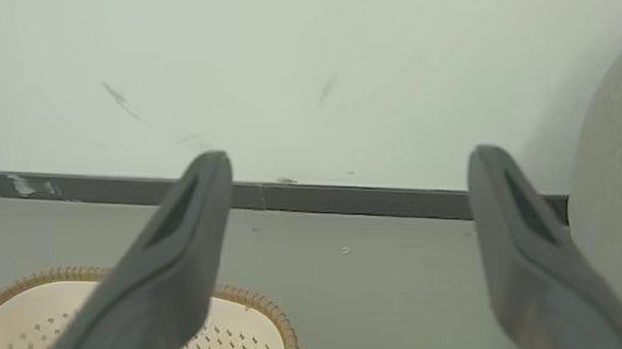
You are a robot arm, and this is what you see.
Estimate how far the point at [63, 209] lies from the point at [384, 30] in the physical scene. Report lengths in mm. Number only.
540

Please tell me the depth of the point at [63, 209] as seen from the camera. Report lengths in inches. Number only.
34.3

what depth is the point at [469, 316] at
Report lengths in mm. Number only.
666

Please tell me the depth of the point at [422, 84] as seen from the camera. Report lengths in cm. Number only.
64.1

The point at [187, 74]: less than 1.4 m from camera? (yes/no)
Yes

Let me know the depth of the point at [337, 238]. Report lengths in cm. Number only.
77.4

